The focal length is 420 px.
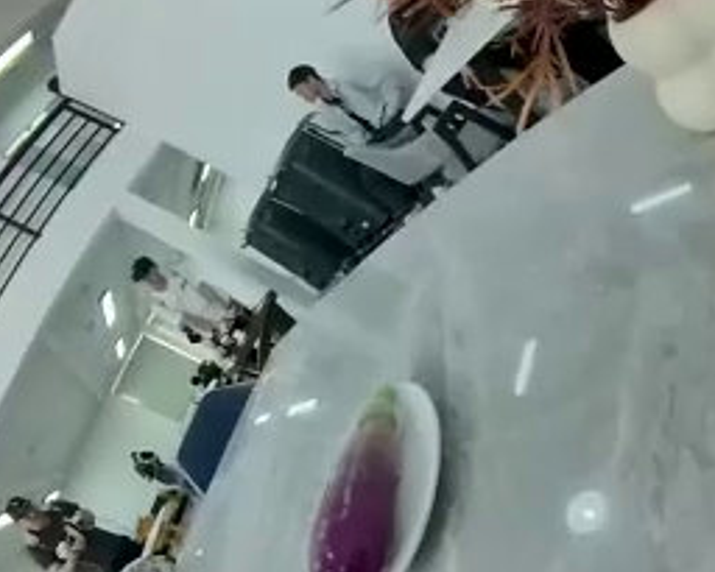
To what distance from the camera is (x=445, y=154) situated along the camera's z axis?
146.3cm

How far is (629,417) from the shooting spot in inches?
6.35

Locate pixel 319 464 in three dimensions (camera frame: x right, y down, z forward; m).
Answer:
(-0.038, 0.183, 0.408)

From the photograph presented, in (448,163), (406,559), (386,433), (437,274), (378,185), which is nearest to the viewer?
(406,559)

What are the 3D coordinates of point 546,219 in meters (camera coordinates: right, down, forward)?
(0.137, -0.054, 0.314)

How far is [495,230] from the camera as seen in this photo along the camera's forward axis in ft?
1.23

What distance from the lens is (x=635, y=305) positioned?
0.20 metres

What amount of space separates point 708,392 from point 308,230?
12.069ft

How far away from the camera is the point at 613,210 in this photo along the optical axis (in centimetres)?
25.3

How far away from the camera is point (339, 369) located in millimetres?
524

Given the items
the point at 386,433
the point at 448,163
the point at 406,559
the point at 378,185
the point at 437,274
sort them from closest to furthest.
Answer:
the point at 406,559 < the point at 386,433 < the point at 437,274 < the point at 448,163 < the point at 378,185

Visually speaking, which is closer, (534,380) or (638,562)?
(638,562)

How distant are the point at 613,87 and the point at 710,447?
31.5 centimetres

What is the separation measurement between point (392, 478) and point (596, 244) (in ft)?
0.64

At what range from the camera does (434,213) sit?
1.787 ft

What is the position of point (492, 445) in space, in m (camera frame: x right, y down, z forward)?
(0.078, 0.085, 0.221)

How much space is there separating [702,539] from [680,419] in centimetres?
4.9

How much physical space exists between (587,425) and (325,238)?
3.63m

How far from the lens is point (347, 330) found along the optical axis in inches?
23.07

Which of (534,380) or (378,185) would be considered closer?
(534,380)

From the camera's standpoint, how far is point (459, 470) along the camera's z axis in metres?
0.23

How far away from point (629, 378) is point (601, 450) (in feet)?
0.12

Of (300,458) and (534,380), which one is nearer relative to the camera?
(534,380)
